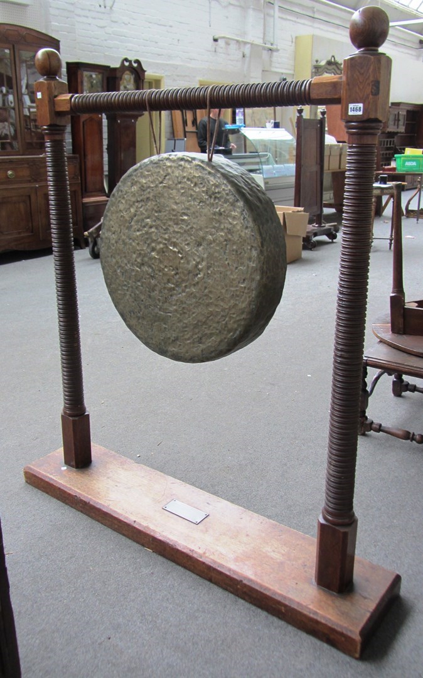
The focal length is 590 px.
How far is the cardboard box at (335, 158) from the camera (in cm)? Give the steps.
Edge pixels: (334, 144), (334, 170)
Physical size ≈ 38.9 cm
Size in pixels = 170 − 144 = 26 px
Depth = focal length × physical size ÷ size in pixels = 590 × 38.9 ÷ 26 = 882.7 cm
